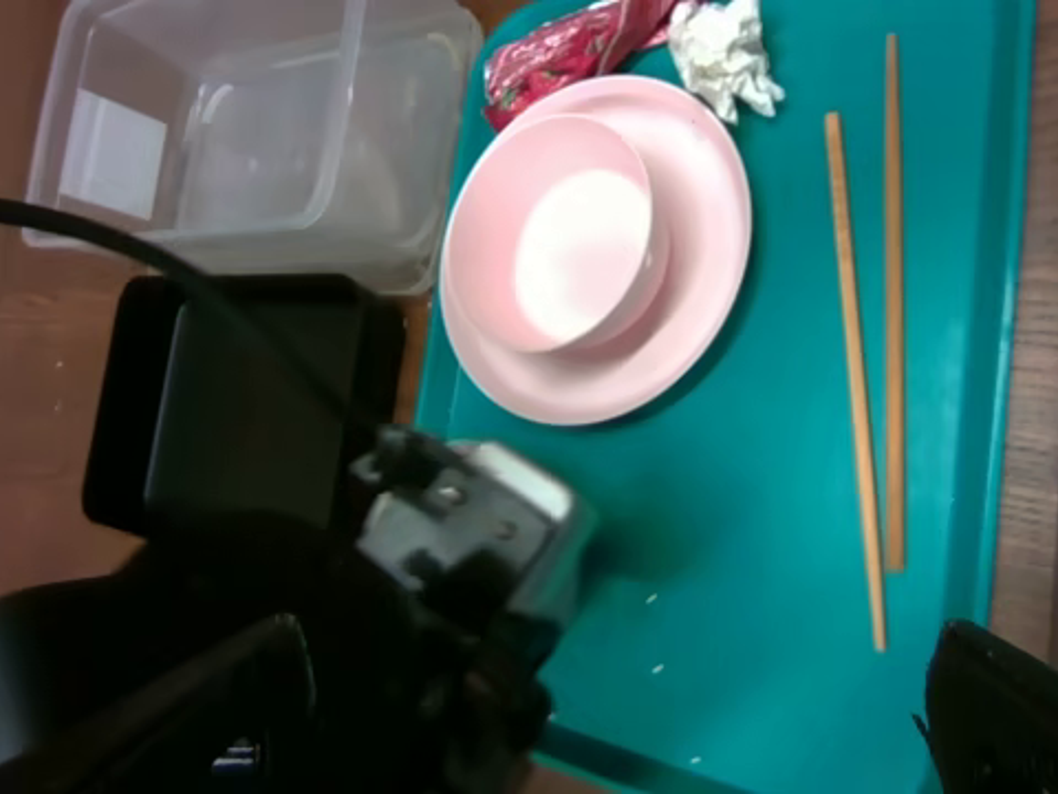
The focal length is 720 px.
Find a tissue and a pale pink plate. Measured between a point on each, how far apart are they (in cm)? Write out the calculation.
Tissue: at (726, 56), depth ≈ 33.5 cm
Pale pink plate: at (574, 387), depth ≈ 37.4 cm
Difference in the image plane ≈ 17.2 cm
Depth difference = 37.4 - 33.5 = 3.9 cm
Straight-line distance = √(difference in the image plane² + depth difference²) = √(17.2² + 3.9²) = 17.6 cm
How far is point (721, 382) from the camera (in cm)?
34.6
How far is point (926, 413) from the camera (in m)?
0.300
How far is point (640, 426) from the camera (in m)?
0.365
